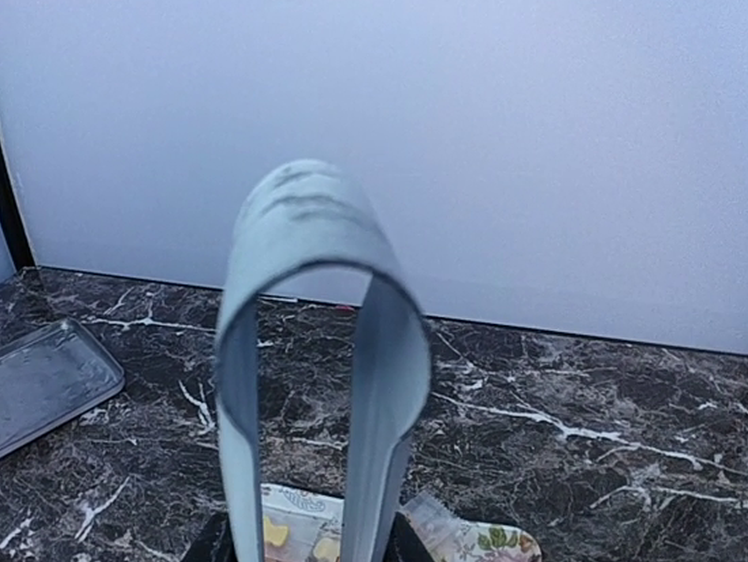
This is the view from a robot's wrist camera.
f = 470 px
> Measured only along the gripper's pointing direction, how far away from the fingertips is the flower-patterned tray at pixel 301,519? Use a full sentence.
In the gripper's forward direction, the gap from the tips to the flower-patterned tray at pixel 301,519 measures 136 mm.
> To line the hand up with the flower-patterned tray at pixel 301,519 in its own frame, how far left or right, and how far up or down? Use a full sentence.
The alignment correction needed for the flower-patterned tray at pixel 301,519 in the tool frame is 4 mm to the left and 175 mm down.
